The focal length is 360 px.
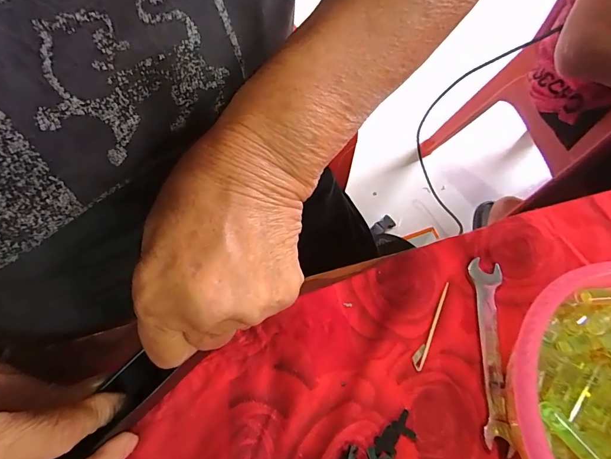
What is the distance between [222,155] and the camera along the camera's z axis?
156 mm

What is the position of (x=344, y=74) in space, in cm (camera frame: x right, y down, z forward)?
(1.7, -7.0, 16.1)

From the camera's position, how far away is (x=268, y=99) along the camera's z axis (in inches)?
6.20

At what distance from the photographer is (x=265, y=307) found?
0.517ft

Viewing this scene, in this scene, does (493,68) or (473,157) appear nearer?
(493,68)

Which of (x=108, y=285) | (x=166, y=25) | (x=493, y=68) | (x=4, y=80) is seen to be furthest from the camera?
(x=493, y=68)

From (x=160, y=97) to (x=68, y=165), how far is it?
0.050m

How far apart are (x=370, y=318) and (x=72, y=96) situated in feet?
0.689

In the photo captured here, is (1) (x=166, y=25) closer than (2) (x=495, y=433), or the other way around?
(1) (x=166, y=25)

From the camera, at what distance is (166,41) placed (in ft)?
0.470

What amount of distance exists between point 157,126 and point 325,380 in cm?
17.7

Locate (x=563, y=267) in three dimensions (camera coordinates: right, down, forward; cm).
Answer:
(18.4, 2.7, 27.5)

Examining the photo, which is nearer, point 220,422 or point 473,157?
point 220,422

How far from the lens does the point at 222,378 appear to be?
0.734 feet

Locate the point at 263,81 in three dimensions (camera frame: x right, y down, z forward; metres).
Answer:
(-0.020, -0.067, 0.159)

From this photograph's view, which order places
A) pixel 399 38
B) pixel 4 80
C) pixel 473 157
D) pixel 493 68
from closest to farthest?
pixel 4 80 < pixel 399 38 < pixel 493 68 < pixel 473 157

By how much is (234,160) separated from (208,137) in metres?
0.019

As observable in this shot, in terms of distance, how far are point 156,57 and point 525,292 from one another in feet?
0.867

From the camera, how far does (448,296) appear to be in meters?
0.259

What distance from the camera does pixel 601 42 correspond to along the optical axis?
38.1 cm

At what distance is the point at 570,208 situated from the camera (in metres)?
0.290

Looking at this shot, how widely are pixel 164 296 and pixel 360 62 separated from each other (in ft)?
0.435

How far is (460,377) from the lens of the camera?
24.0cm
